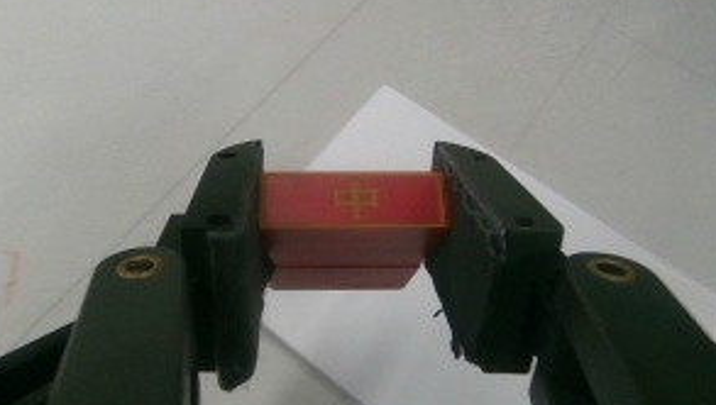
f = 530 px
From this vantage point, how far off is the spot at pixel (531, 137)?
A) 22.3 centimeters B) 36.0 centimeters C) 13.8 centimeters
A) 22.3 centimeters

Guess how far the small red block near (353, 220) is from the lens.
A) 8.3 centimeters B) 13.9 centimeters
A) 8.3 centimeters

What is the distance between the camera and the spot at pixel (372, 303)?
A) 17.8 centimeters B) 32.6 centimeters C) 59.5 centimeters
A) 17.8 centimeters

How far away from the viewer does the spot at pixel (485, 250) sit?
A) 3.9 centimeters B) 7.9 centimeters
B) 7.9 centimeters

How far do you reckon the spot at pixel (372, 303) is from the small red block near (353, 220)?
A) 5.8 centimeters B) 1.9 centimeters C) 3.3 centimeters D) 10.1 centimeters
D) 10.1 centimeters

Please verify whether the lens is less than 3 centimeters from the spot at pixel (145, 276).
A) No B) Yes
A) No

